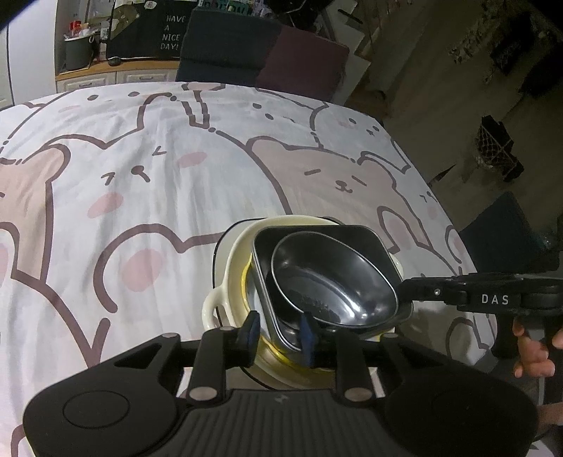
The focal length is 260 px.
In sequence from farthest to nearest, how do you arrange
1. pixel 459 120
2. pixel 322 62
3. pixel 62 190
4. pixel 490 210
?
pixel 459 120, pixel 322 62, pixel 490 210, pixel 62 190

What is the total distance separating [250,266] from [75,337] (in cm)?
18.9

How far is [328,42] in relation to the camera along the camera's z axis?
147.1 cm

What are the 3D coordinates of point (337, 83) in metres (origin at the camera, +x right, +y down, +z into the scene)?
(0.503, -1.527, 1.918)

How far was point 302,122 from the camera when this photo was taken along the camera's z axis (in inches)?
20.17

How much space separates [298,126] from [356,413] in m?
0.540

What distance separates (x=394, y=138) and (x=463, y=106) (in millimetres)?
990

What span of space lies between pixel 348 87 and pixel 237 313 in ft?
8.713

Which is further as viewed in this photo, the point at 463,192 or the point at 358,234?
the point at 463,192

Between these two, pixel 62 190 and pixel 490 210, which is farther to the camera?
pixel 490 210

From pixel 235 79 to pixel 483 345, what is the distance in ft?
4.324

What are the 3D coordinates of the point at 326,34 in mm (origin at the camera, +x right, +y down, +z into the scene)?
(371, -1793, 1525)

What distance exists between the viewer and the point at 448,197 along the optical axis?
2.145 metres

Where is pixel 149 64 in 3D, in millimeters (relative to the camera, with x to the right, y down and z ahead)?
(-972, -1424, 1377)

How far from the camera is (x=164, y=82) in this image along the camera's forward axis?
0.426 metres

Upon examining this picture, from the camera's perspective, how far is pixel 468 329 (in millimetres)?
390

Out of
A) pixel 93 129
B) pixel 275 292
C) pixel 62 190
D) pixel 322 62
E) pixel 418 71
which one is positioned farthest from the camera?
pixel 418 71

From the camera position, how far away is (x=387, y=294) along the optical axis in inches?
8.66

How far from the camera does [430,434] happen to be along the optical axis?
0.132ft

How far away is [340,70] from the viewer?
1769 millimetres

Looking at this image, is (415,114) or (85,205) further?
(415,114)

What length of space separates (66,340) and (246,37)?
3.869ft

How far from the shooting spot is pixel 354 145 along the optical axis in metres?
0.545
